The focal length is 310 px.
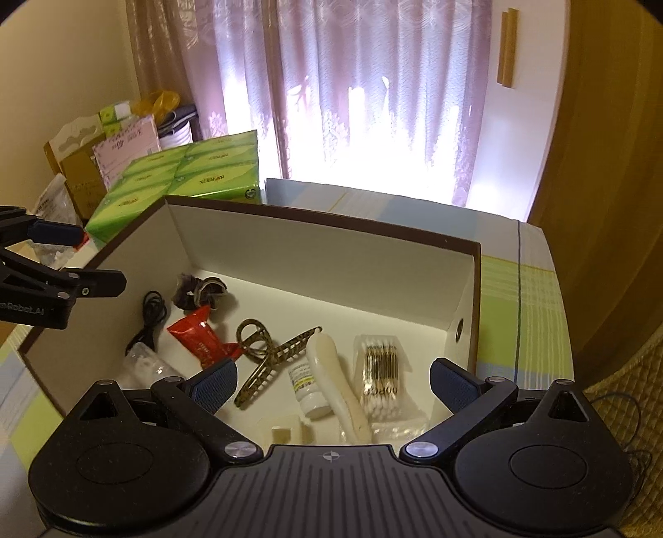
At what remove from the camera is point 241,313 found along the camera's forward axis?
0.343m

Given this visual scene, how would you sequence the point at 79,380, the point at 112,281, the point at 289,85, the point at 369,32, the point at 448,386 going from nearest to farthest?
the point at 448,386, the point at 112,281, the point at 79,380, the point at 369,32, the point at 289,85

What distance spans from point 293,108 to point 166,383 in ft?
4.715

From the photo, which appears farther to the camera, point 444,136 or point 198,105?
point 198,105

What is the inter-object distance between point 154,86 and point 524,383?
6.879ft

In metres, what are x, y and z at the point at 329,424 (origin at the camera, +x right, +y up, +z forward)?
(-0.001, -0.122, 0.251)

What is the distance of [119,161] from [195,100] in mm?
626

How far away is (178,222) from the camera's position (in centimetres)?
34.4

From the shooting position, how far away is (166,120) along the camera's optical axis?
1180 millimetres

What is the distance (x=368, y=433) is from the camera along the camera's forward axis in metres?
0.226

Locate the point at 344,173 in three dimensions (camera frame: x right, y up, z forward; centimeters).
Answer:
(6.9, 54.0, 142.7)

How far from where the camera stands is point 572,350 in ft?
1.957

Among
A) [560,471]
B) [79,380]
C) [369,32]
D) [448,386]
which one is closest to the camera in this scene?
[560,471]

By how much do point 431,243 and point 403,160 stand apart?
120.6 cm

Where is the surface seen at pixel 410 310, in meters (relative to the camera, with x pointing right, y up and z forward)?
(0.081, -0.025, 0.306)

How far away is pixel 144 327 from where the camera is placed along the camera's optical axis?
1.026ft

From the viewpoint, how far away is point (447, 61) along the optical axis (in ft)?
2.982

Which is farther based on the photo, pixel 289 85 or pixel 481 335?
pixel 289 85

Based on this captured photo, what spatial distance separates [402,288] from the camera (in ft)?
0.946

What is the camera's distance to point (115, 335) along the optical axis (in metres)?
0.289

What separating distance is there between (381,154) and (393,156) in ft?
0.170

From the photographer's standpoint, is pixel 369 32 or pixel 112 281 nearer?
pixel 112 281

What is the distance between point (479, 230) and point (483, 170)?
67.4cm
